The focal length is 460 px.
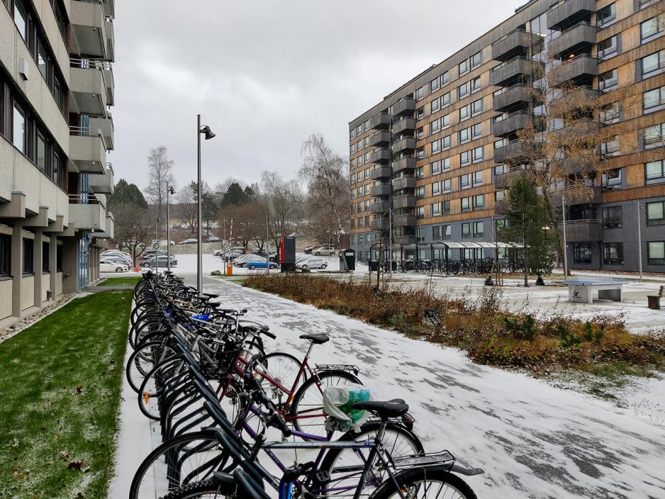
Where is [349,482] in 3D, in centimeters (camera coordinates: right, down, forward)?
(10, 139, 275)

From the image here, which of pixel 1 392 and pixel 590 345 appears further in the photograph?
pixel 590 345

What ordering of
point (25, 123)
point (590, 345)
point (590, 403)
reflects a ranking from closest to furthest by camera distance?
point (590, 403), point (590, 345), point (25, 123)

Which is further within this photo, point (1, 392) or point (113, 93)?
point (113, 93)

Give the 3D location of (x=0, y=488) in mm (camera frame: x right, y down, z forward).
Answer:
(-2555, 1840, 3551)

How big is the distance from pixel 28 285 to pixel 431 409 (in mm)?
13819

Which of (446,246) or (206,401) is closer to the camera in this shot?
(206,401)

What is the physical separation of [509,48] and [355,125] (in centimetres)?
3609

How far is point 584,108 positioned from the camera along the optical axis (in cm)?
3419

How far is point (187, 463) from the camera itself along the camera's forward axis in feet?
9.30

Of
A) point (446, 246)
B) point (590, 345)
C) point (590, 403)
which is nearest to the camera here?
point (590, 403)

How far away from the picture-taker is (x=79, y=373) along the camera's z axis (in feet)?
22.9

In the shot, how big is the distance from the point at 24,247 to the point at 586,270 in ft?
129

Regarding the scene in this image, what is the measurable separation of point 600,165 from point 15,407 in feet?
129

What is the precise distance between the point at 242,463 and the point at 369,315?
10360mm

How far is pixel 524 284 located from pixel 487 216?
24804mm

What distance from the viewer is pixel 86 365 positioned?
24.5 feet

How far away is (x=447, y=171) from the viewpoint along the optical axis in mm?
55250

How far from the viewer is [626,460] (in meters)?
4.22

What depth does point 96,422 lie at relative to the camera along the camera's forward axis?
4.99 meters

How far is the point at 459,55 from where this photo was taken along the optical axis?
53.2 m

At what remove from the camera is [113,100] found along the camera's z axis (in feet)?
92.3

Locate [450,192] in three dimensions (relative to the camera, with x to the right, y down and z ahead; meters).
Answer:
(13.96, -6.75, 54.59)
